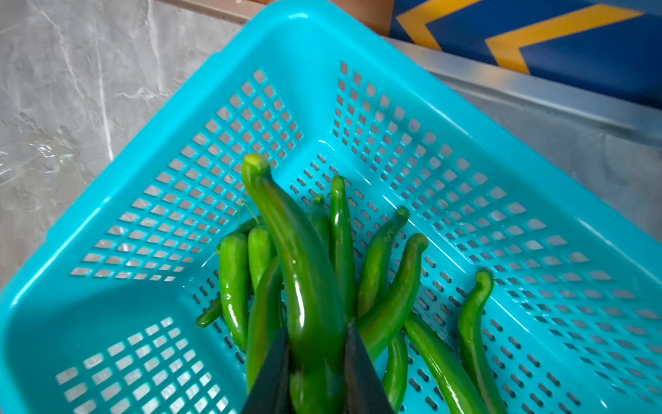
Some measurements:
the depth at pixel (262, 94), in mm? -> 166 mm from the camera.
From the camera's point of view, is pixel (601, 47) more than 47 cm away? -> no
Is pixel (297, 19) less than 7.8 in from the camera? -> yes
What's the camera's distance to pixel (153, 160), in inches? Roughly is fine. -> 6 in, roughly.
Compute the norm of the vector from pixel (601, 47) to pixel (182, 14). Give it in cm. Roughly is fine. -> Roughly 39 cm in a straight line.
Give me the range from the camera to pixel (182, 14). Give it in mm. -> Approximately 277 mm.
